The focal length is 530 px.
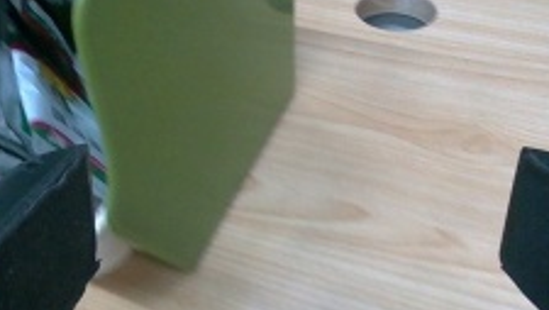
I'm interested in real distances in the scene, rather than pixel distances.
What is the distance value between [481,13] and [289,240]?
0.208 metres

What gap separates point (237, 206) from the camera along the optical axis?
23.0 cm

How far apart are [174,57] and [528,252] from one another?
0.107 m

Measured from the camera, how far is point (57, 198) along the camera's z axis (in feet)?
0.253

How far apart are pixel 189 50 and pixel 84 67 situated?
0.046 metres

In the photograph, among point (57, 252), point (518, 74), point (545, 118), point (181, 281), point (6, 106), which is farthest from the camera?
point (518, 74)

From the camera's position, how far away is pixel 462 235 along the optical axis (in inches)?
8.52

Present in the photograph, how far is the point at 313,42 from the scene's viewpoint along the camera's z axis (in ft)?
1.041

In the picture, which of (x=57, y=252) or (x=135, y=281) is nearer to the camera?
(x=57, y=252)

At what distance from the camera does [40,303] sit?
7.3 cm

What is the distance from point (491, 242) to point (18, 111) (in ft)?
0.606

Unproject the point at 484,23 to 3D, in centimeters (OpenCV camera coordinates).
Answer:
(12.6, -8.0, 32.6)

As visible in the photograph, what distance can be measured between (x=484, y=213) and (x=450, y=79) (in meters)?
0.091

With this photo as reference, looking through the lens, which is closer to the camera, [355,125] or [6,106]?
[6,106]

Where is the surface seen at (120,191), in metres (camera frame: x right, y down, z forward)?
(-0.044, 0.010, 0.149)

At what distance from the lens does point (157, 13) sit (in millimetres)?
143

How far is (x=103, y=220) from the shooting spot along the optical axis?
6.01 inches

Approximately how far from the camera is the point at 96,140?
0.190 m

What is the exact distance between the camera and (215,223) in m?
0.219

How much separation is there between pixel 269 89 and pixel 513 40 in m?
0.164

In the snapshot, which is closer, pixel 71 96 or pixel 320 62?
pixel 71 96

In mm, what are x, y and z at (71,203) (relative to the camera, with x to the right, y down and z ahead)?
(-32, 8, 82)

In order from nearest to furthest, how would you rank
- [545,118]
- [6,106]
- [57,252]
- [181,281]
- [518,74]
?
[57,252] < [6,106] < [181,281] < [545,118] < [518,74]
